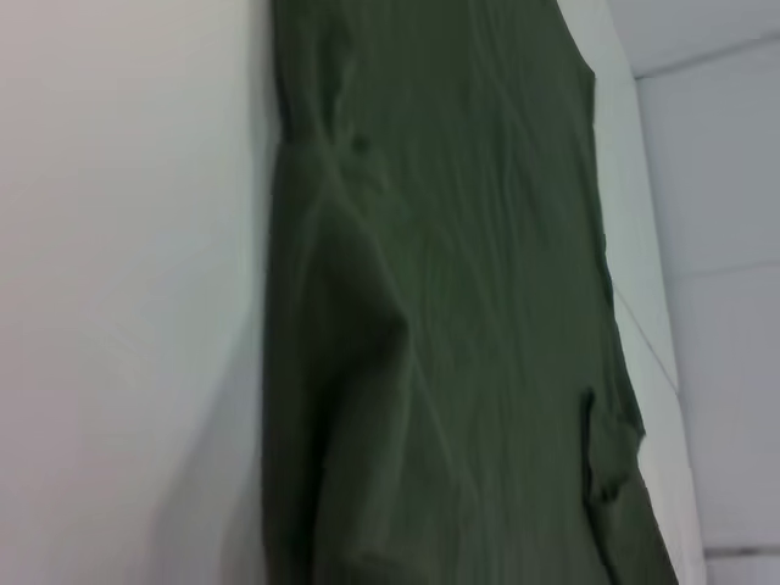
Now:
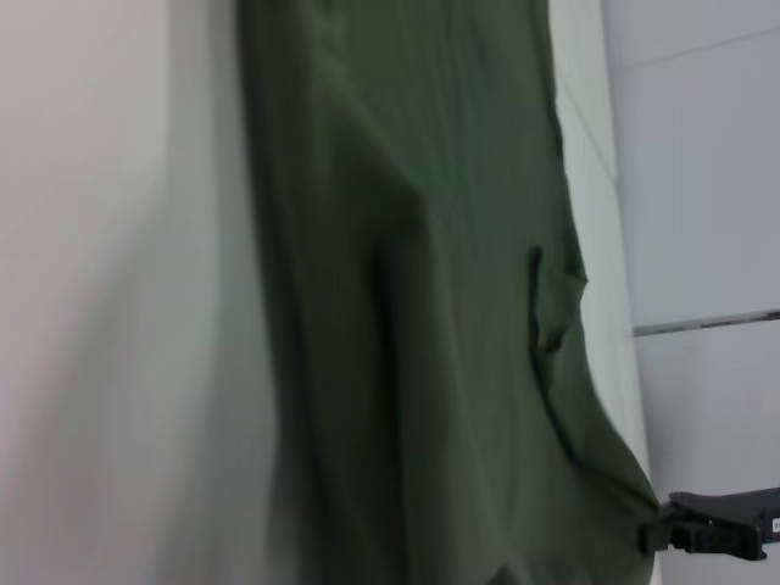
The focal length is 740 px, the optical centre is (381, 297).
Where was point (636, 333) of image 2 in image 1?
[708, 554]
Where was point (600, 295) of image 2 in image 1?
[668, 522]
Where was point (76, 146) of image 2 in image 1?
[143, 514]
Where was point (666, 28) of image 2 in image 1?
[720, 238]
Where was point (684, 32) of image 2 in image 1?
[739, 242]
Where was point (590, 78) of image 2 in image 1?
[647, 288]
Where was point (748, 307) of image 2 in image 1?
out of view
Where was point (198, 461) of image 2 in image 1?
out of view
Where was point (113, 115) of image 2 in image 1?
[185, 466]
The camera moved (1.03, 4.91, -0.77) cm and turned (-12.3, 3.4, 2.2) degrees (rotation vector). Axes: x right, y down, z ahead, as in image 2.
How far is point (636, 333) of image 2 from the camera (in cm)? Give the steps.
In image 1: (708, 554)
Lens distortion: small
Corrected for the turn = (708, 554) rotated by (12.3, -3.4, -2.2) degrees = (649, 371)
Parallax in y = 371 − 333 = 38 px
Pixels from centre = 371 − 297 = 74 px
Depth = (focal length × move down − pixels from centre × move ahead) / parallax = (740 × 4.91 − 74 × (-0.77)) / 38 = (3633.4 − (-56.98)) / 38 = 3690.38 / 38 = 97.1 cm
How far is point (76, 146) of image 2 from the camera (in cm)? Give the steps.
In image 1: (143, 514)
Lens distortion: small
Corrected for the turn = (143, 514) rotated by (12.3, -3.4, -2.2) degrees = (109, 361)
Parallax in y = 361 − 146 = 215 px
Pixels from centre = 361 − 297 = 64 px
Depth = (focal length × move down − pixels from centre × move ahead) / parallax = (740 × 4.91 − 64 × (-0.77)) / 215 = (3633.4 − (-49.28)) / 215 = 3682.68 / 215 = 17.1 cm
